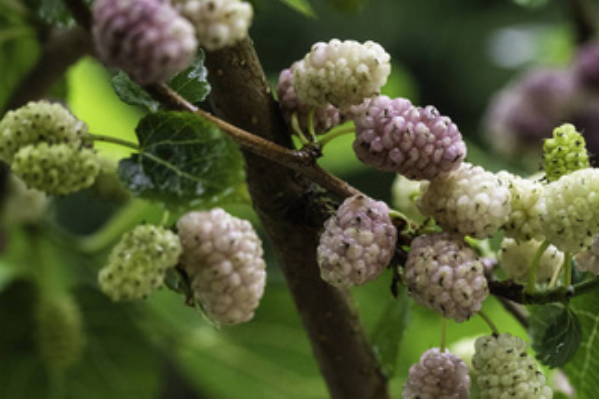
the purple tinted berry at 407,139 z-depth:
0.29m
the purple tinted berry at 407,139 breadth:
0.01m
measured depth of the unripe green berry at 56,167:
0.28m
camera depth of the mulberry fruit at 222,265:
0.29m
